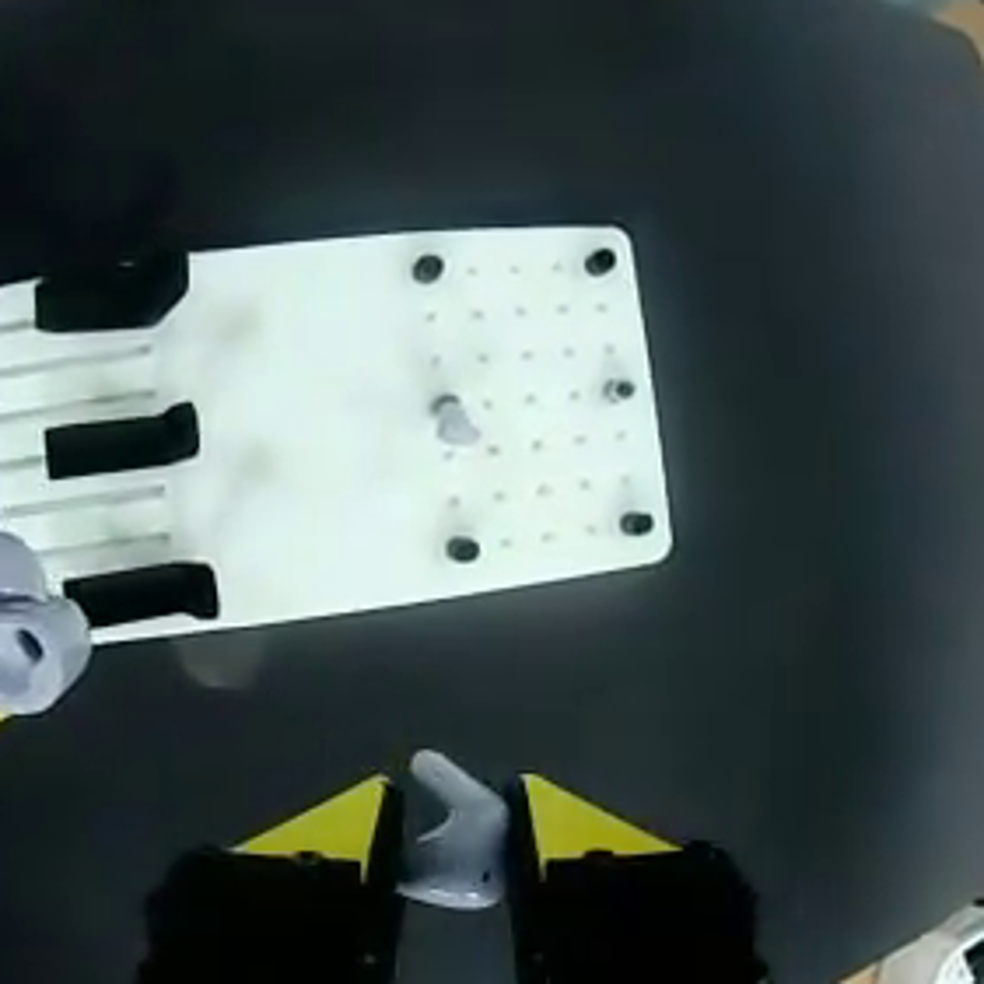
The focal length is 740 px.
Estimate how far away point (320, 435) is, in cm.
29.7
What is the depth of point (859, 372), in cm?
36.9
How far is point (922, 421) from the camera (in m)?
0.382
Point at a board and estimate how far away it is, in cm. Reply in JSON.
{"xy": [534, 295], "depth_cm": 31.8}
